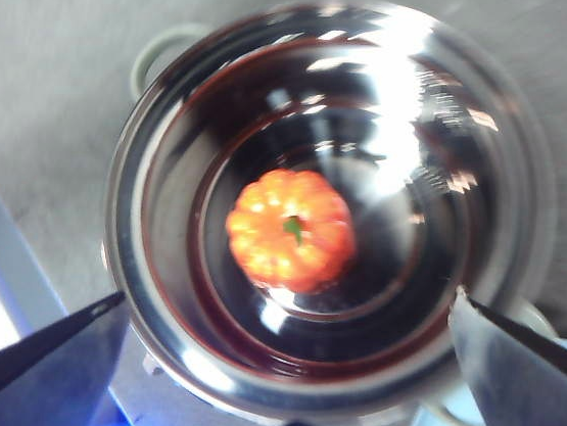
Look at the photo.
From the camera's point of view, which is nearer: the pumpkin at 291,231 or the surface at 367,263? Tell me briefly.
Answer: The pumpkin at 291,231 sits closer.
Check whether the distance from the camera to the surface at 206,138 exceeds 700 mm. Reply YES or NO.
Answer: NO
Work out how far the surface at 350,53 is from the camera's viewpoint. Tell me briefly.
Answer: It's about 285 mm away.
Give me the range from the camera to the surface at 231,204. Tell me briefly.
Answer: I'd say 339 mm.
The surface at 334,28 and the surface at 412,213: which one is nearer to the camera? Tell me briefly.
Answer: The surface at 334,28 is nearer the lens.
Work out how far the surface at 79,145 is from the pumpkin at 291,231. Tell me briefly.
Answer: About 277 mm apart.
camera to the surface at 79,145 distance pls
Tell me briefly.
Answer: 450 mm or so.
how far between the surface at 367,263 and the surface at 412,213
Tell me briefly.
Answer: Around 50 mm.
